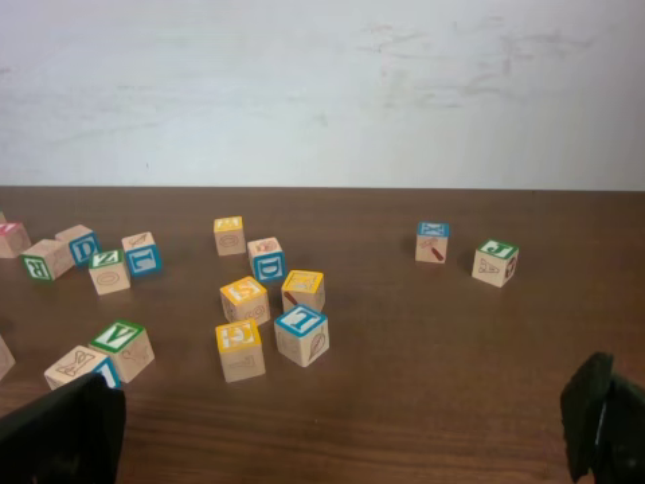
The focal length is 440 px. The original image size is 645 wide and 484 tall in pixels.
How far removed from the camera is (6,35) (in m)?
0.578

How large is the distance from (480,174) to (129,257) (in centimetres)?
45.5

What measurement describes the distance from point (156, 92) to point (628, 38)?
589 millimetres

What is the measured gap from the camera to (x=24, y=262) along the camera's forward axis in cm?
44.8

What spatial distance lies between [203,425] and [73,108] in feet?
1.741

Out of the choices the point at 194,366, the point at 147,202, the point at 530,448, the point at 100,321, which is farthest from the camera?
the point at 147,202

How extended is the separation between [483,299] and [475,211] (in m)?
0.183

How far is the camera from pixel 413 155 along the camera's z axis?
596mm

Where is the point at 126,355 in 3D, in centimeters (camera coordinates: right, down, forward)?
(-14.4, 8.4, 32.1)

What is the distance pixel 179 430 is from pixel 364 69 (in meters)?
0.455

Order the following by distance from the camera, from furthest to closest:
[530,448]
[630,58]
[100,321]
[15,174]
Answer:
[15,174] → [630,58] → [100,321] → [530,448]

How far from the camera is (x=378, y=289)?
1.361 ft

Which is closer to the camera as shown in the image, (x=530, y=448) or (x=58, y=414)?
(x=58, y=414)

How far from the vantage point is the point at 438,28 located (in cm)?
51.6

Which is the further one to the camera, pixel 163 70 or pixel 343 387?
pixel 163 70

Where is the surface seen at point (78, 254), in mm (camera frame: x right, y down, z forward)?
(-264, 14, 472)

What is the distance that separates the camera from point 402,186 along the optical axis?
2.036 feet

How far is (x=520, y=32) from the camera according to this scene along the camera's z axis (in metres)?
0.508

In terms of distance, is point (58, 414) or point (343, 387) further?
point (343, 387)

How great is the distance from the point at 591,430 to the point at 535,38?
1.788 feet

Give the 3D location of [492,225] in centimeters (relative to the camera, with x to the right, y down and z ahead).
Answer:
(20.2, -2.0, 51.5)

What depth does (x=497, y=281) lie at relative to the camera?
1.344 ft

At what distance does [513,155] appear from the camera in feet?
1.904
